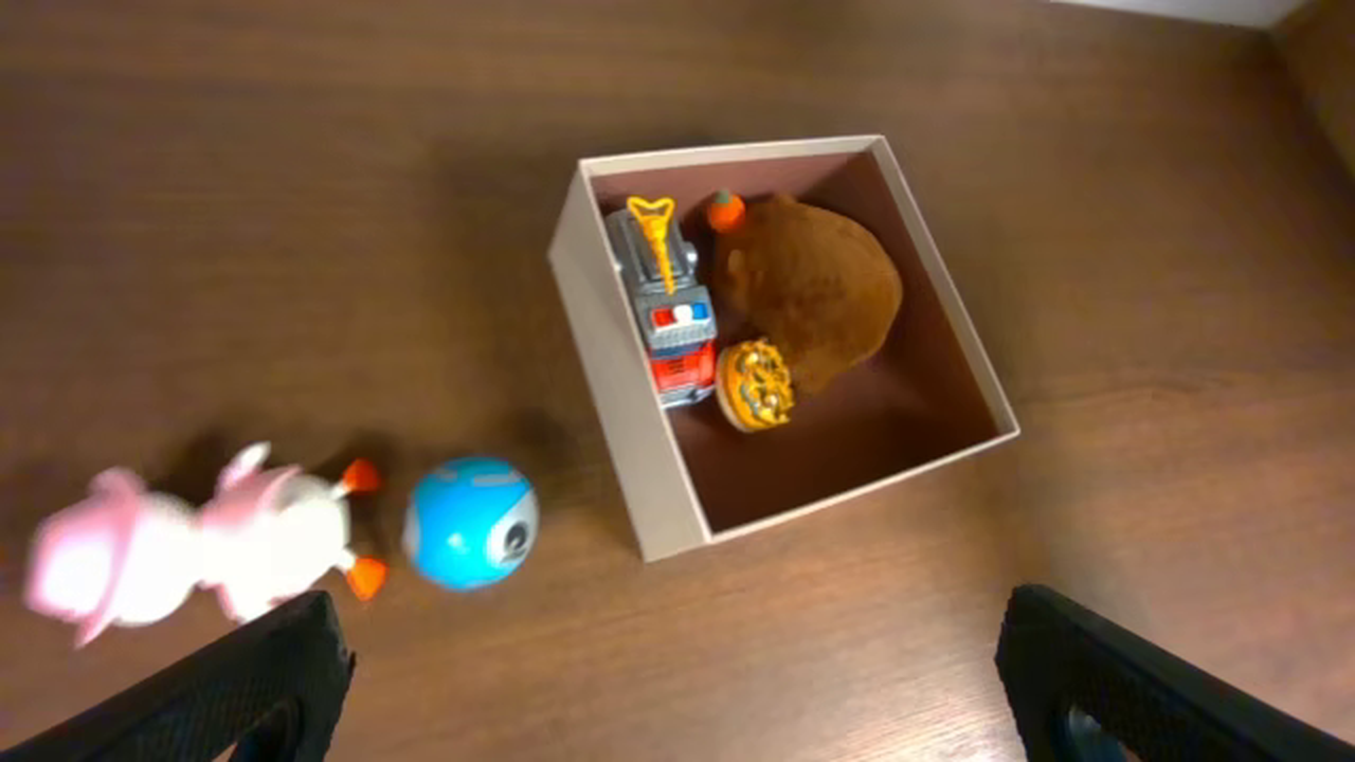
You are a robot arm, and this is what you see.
Ignoring how they appear in the image, which is smaller: the yellow toy located at (754, 392) or the brown plush?
Answer: the yellow toy
With the pink duck toy located at (130, 551) as the destination, does the yellow toy located at (754, 392) travel closer to the camera or farther from the camera?
Answer: closer
On screen, is the pink duck toy located at (130, 551) positioned down or up compared with the brown plush?
Answer: down
To bring the pink duck toy located at (130, 551) to the brown plush, should the robot move it toward the left or the right side of the image?
Answer: right
